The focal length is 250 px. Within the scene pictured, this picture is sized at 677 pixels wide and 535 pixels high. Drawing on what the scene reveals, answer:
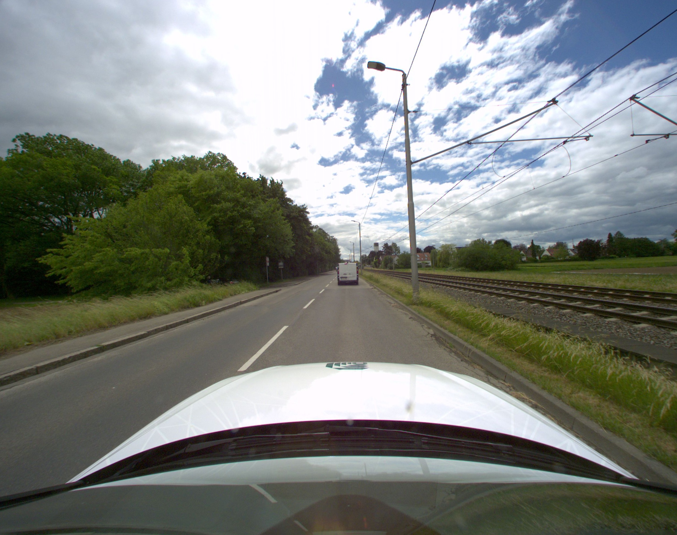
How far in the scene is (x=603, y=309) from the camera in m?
7.75

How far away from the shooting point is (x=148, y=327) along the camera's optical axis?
735 centimetres

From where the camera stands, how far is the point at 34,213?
33114 millimetres

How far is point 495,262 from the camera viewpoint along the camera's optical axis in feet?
208

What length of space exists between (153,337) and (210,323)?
1821mm

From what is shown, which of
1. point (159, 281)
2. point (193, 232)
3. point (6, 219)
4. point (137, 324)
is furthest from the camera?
point (6, 219)

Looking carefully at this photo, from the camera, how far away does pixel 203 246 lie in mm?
22625

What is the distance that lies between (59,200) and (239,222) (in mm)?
28735

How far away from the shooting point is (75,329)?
672cm

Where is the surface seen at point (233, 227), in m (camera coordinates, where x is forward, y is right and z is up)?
(23.52, -10.16, 3.53)

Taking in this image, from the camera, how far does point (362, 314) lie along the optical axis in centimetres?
826

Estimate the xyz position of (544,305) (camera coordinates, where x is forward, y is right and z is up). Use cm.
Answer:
(894, 712, -138)

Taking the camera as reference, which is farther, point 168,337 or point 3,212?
point 3,212

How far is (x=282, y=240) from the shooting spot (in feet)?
95.3

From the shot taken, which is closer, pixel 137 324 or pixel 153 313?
pixel 137 324

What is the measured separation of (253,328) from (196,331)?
67.8 inches

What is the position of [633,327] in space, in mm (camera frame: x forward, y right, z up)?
(5714, 6539, -1371)

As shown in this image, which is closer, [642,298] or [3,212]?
[642,298]

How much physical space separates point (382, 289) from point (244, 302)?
8077mm

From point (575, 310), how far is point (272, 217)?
80.2 ft

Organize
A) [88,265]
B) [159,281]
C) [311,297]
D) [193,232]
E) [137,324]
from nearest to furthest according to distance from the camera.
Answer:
[137,324] < [311,297] < [159,281] < [88,265] < [193,232]

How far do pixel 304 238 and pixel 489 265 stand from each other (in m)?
52.8

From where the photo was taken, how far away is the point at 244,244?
87.0ft
